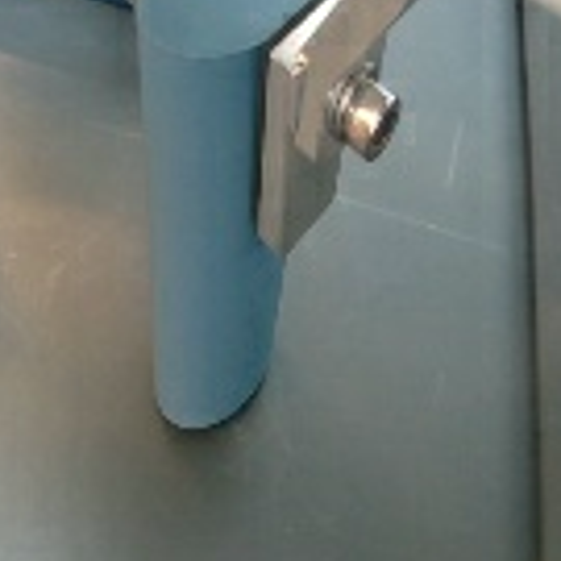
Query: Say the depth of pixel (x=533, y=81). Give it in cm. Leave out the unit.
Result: 27.1
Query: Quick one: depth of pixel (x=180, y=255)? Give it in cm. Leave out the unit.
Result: 15.2
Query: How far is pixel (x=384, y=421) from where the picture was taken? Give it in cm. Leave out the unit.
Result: 20.5
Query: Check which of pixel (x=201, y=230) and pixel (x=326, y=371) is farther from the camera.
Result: pixel (x=326, y=371)
